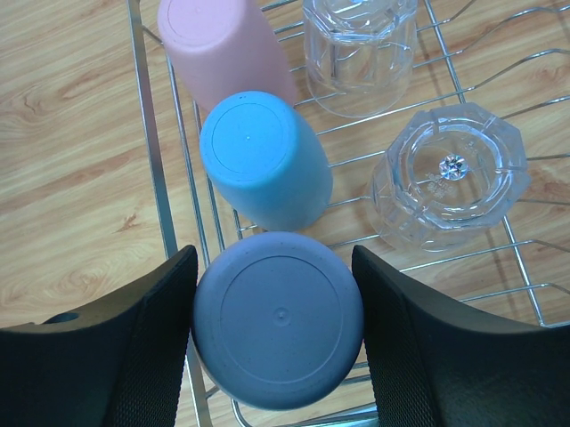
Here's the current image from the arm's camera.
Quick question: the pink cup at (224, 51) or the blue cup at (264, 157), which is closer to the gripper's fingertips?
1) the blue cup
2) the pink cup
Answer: 1)
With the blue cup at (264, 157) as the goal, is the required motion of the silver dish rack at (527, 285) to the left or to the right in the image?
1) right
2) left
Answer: 2)
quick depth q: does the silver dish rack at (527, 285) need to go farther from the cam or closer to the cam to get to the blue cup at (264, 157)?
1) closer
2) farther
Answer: 1)
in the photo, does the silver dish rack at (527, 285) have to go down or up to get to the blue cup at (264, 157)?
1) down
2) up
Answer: 2)
